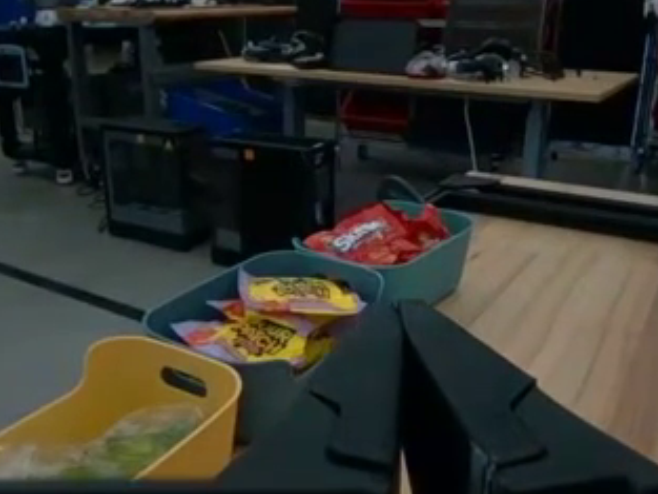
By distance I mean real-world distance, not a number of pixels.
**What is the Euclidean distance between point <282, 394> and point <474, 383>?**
roughly 31.6 centimeters

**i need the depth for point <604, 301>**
It's about 57.5 centimeters away.

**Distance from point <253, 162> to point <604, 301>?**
Best guess: 222.8 centimeters.

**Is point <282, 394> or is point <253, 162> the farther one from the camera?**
Point <253, 162>, I'd say.

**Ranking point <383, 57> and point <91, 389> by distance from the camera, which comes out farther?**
My answer is point <383, 57>.

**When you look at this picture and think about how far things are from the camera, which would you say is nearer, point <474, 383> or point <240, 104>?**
Point <474, 383> is nearer.

